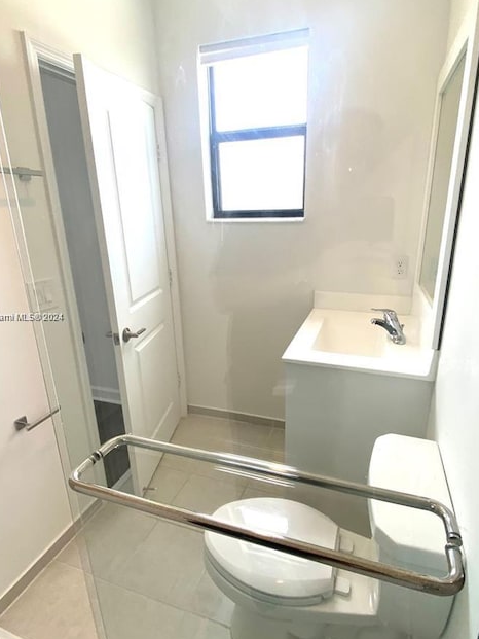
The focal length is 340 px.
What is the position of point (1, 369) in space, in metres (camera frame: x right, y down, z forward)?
(-0.84, 0.18, 1.26)

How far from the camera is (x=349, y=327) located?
1.64m

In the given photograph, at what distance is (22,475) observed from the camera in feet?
4.47

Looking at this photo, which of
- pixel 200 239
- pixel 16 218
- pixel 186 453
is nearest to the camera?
pixel 186 453

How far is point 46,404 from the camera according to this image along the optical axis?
56.3 inches

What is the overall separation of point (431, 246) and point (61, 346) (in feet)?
5.16

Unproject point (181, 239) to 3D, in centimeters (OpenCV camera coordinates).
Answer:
(-32, -45, 191)

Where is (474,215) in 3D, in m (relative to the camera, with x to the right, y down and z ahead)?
(0.59, -0.26, 0.81)

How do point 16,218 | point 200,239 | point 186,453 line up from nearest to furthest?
point 186,453 → point 16,218 → point 200,239

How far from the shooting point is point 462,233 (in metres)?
0.93

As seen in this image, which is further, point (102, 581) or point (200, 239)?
point (200, 239)

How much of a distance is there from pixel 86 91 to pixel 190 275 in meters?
0.95

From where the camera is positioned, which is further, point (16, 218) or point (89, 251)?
point (89, 251)

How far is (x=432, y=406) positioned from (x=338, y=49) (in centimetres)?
154

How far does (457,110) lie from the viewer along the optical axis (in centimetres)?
101

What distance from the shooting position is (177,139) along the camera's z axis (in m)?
1.77

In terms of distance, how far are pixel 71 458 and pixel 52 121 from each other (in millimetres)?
1639

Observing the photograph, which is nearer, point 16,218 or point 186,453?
point 186,453

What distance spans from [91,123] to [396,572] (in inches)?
63.6

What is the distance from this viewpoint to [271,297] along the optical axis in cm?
187

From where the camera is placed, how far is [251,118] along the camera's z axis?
1.71 m

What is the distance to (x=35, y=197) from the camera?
1.31 metres

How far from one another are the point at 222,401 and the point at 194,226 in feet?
3.47
